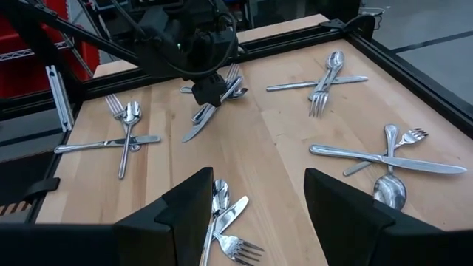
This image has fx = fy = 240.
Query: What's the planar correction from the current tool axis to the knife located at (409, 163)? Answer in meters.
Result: right: 0.247 metres; down: 0.110 metres
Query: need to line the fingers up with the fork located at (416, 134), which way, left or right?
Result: right
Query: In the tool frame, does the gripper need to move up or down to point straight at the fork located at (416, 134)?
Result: down
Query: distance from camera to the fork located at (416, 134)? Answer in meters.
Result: 0.392 metres
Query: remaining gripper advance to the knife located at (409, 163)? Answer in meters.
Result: 0.222 metres
